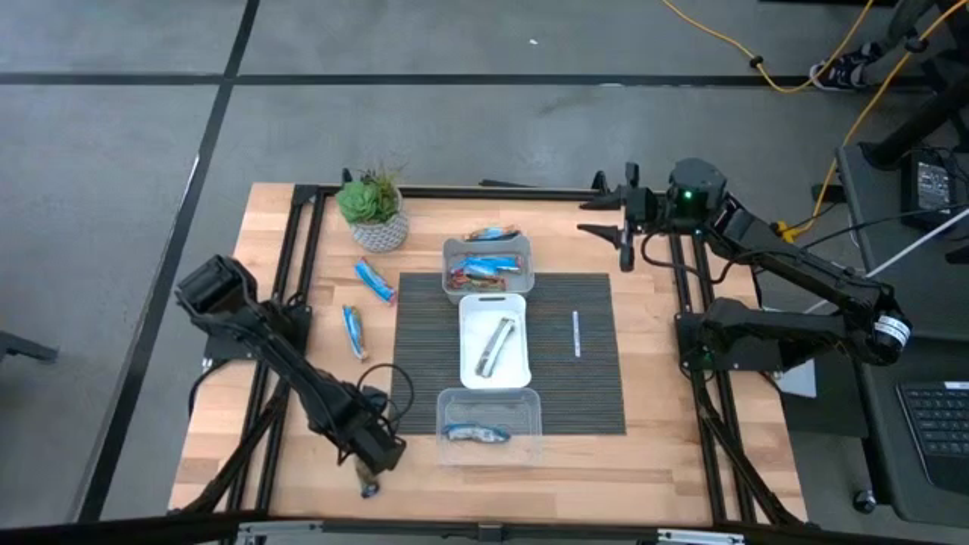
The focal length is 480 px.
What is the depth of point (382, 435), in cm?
76.7
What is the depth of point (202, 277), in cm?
66.6
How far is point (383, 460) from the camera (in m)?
0.77
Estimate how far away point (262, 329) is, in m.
0.66
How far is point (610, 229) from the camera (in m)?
0.81
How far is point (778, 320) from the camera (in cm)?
82.9
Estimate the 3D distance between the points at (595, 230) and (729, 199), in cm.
21.0
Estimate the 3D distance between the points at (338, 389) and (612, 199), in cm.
54.0
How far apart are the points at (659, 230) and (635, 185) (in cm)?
9.2
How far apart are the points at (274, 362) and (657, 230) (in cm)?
62.4
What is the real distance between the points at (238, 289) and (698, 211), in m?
0.70
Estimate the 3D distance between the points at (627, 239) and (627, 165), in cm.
12.6
